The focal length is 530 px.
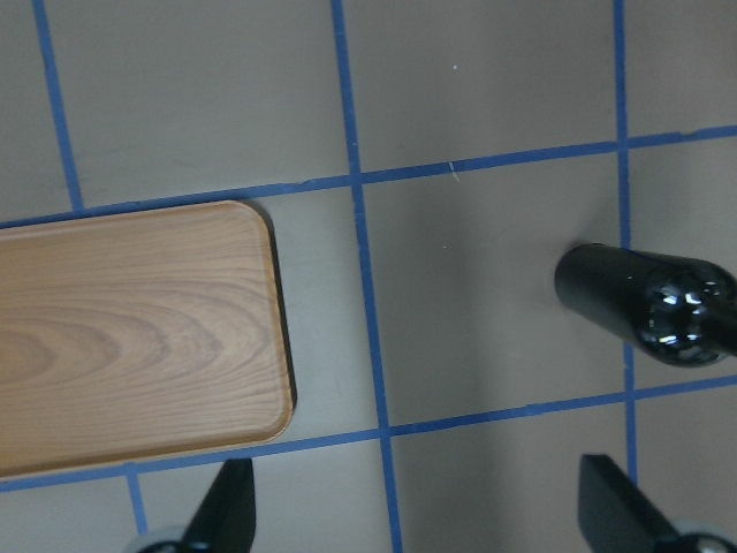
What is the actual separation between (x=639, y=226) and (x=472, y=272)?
0.162 m

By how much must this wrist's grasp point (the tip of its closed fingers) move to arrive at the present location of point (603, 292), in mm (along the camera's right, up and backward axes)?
(163, 47, -242)

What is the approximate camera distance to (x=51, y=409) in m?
0.491

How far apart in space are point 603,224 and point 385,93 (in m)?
0.234

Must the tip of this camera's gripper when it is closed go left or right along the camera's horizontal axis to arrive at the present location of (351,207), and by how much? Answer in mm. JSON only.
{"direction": "left", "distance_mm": 30}

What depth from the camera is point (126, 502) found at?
1.677 ft

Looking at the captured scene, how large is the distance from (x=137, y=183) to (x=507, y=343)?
366 mm

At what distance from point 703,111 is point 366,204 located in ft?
1.041

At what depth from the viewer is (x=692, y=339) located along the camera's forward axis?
334 millimetres

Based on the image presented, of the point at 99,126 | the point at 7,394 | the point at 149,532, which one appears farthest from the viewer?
the point at 149,532

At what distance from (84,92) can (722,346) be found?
0.515m

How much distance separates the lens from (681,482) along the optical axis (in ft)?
1.783

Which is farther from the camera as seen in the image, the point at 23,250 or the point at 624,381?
the point at 624,381

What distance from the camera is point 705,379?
1.729ft

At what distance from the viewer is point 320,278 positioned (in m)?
0.487

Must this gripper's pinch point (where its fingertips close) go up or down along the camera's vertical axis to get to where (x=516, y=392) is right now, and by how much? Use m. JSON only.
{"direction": "down", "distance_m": 0.052}

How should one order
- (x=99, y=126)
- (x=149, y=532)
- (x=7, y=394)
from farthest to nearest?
1. (x=149, y=532)
2. (x=7, y=394)
3. (x=99, y=126)

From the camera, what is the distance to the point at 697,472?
0.543 m

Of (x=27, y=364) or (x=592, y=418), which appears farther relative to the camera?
(x=592, y=418)

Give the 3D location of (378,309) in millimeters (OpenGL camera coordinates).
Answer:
(6, -28, -496)

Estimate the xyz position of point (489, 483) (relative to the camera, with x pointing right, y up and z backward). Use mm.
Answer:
(118, -203, -531)

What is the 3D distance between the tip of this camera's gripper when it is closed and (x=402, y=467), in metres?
0.384

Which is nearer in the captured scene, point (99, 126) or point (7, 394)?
point (99, 126)

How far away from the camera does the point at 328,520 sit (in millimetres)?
527

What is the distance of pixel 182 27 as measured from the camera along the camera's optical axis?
44.6 centimetres

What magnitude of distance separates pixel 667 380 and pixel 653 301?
0.229 metres

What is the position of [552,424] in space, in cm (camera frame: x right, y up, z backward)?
(17.8, -14.3, -52.5)
